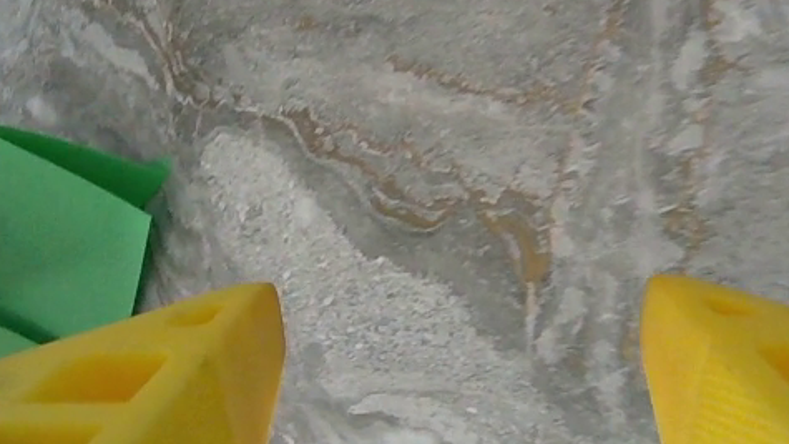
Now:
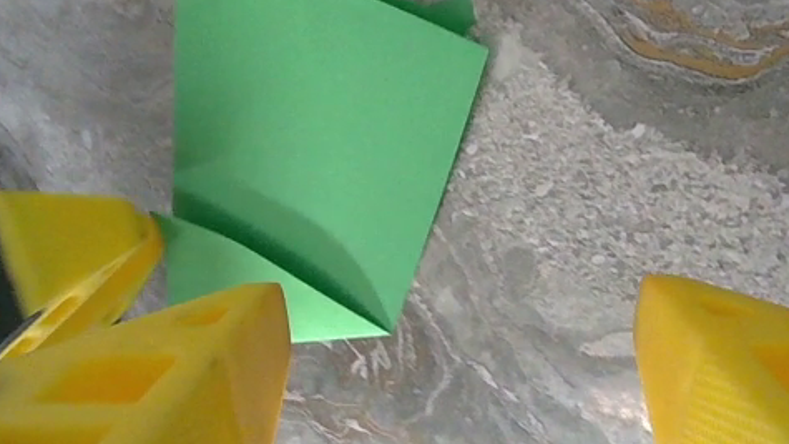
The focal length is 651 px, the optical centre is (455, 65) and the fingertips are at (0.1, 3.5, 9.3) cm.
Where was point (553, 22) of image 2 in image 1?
[335, 191]
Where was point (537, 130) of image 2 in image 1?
[325, 261]
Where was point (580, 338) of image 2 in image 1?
[348, 403]
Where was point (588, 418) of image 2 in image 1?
out of view
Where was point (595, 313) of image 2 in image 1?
[357, 383]
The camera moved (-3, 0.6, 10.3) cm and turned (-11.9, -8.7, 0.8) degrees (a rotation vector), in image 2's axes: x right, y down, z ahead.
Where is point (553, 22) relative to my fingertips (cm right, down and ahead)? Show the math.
Same point in image 1: (335, 191)
Lens distortion: small
Corrected for the turn = (335, 191) rotated by (11.9, 8.7, -0.8) degrees = (438, 54)
Parallax in x = 438 - 553 = -115 px
Pixels from centre = 438 - 455 = -17 px
Depth = (focal length * move right - pixels from centre * move ahead) / parallax = (651 * (-3) - (-17) * 10.3) / (-115) = (-1953 - (-175.1)) / (-115) = -1777.9 / (-115) = 15.5 cm
Right of the camera = (x - centre x) * depth / focal length = (553 - 455) * 15.5 / 651 = 2.3 cm
Down from the camera = (y - centre y) * depth / focal length = (22 - 65) * 15.5 / 651 = -1.0 cm
Offset = (right, down, depth) - fingertips = (2.3, -1.0, 15.5) - (0.1, 3.5, 9.3) = (2.2, -4.5, 6.2) cm
Between the fingers? no
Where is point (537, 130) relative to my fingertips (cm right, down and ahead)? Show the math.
Same point in image 1: (325, 261)
Lens distortion: small
Corrected for the turn = (325, 261) rotated by (11.9, 8.7, -0.8) degrees = (431, 119)
Parallax in x = 431 - 537 = -106 px
Pixels from centre = 431 - 455 = -24 px
Depth = (focal length * move right - pixels from centre * move ahead) / parallax = (651 * (-3) - (-24) * 10.3) / (-106) = (-1953 - (-247.2)) / (-106) = -1705.8 / (-106) = 16.1 cm
Right of the camera = (x - centre x) * depth / focal length = (537 - 455) * 16.1 / 651 = 2.0 cm
Down from the camera = (y - centre y) * depth / focal length = (130 - 65) * 16.1 / 651 = 1.6 cm
Offset = (right, down, depth) - fingertips = (2.0, 1.6, 16.1) - (0.1, 3.5, 9.3) = (1.9, -1.9, 6.8) cm
Between the fingers? no
